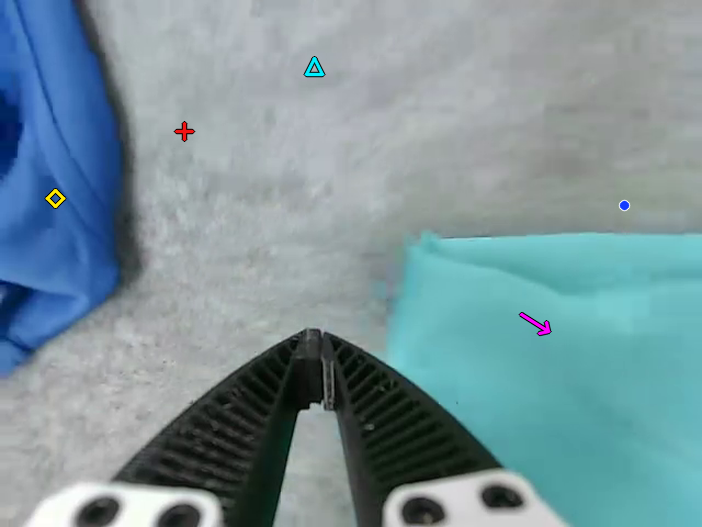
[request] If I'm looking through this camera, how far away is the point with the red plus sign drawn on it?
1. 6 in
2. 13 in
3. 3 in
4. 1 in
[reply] 1. 6 in
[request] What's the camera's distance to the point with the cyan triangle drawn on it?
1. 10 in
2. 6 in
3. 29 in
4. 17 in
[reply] 2. 6 in
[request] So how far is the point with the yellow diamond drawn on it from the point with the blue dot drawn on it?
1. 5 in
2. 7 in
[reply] 2. 7 in
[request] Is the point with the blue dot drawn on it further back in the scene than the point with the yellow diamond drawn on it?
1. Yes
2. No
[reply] 1. Yes
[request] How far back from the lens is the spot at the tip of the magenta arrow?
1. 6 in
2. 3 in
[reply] 1. 6 in
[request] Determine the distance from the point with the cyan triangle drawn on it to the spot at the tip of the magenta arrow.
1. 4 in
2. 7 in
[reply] 1. 4 in
